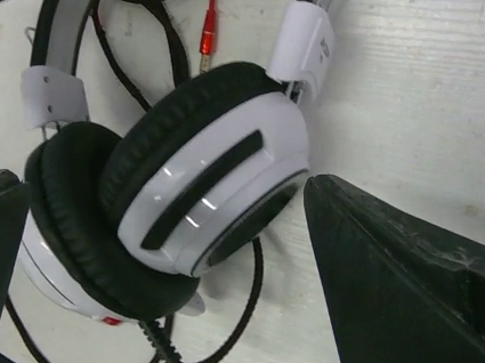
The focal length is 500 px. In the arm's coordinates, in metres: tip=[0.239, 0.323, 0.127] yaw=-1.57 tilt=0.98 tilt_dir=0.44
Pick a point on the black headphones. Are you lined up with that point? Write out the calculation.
Black headphones: at (152, 201)
Where the gripper would land if it went straight down: (218, 170)
Error right in the image ≈ -0.023 m
Error up in the image ≈ -0.013 m
Image right, in the arm's axes = (cos(yaw), sin(yaw)) = (cos(-1.57), sin(-1.57)) = (0.001, -1.000)
Image up, in the arm's axes = (-sin(yaw), cos(yaw)) = (1.000, 0.001)
Move = error right × image right + error up × image up = -0.023 × (0.001, -1.000) + (-0.013) × (1.000, 0.001) = (-0.013, 0.023) m
New position = tip + move = (0.239, 0.323) + (-0.013, 0.023) = (0.226, 0.346) m
Distance to move = √((-0.013)² + 0.023²) = 0.026 m
Lined up (within 0.02 m)? 0.026 ≥ 0.02, so no
